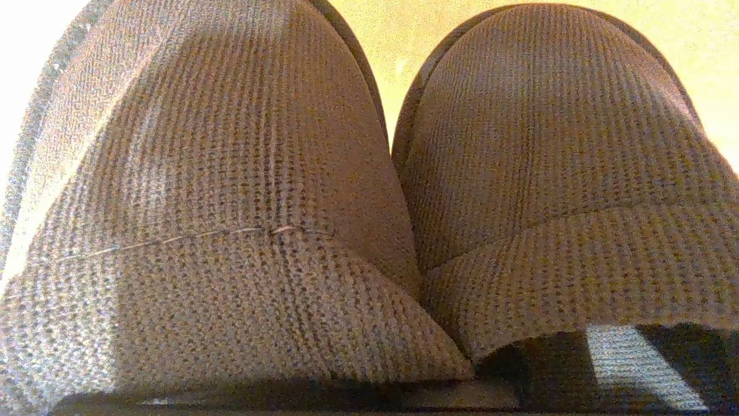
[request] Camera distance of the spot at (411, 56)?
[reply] It's about 8.4 inches away.
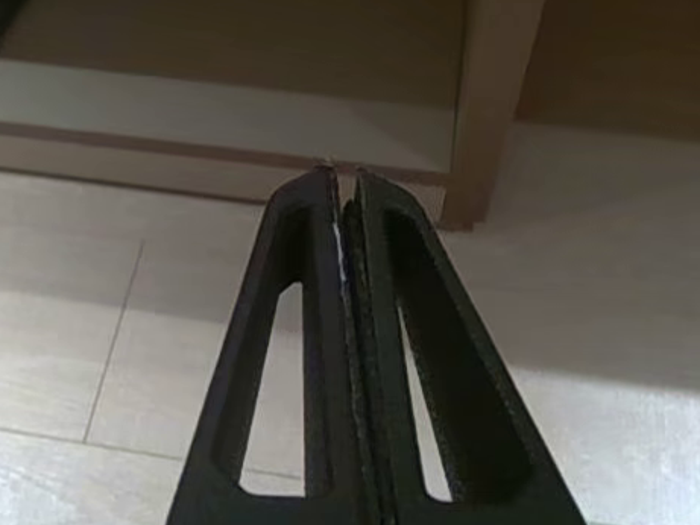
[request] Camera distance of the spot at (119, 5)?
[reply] It's about 36.8 inches away.
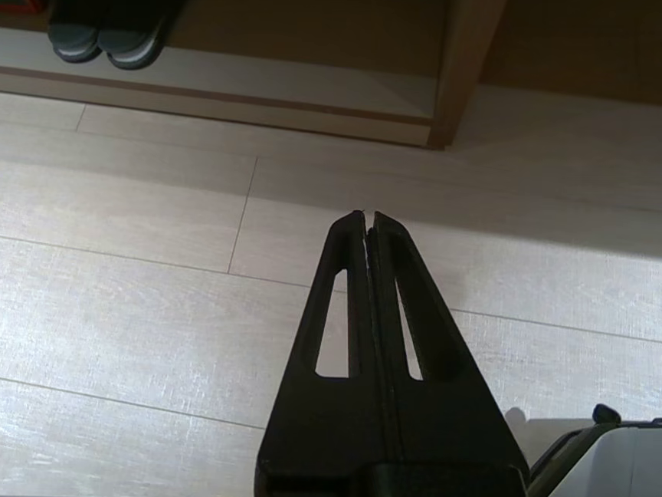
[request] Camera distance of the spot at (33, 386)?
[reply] It's about 26.3 inches away.
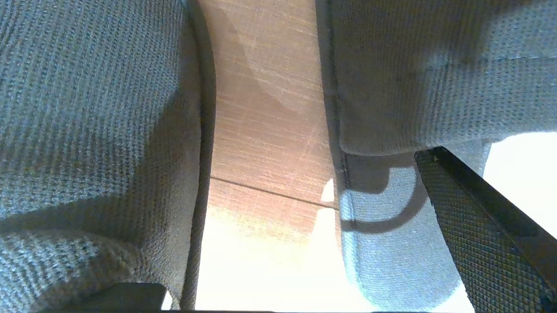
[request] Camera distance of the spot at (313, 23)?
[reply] It's about 4.9 inches away.
